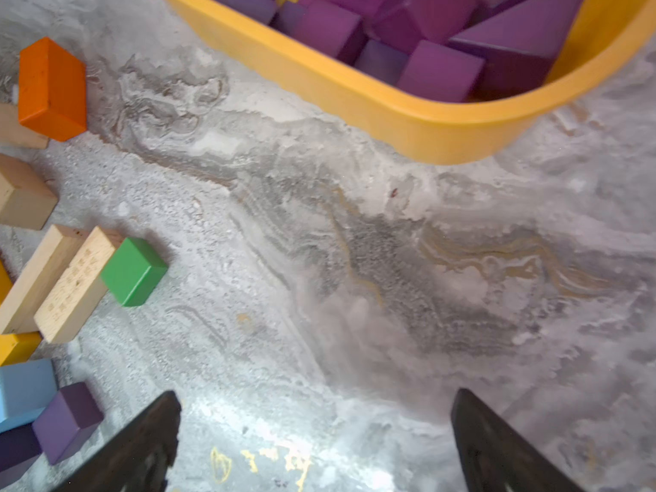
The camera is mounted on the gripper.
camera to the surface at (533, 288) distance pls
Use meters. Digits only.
0.136
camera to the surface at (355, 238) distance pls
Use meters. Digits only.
0.157
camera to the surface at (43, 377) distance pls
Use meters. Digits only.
0.184
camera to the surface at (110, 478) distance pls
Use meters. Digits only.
0.066
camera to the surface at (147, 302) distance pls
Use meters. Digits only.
0.182
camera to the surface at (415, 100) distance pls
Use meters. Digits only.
0.091
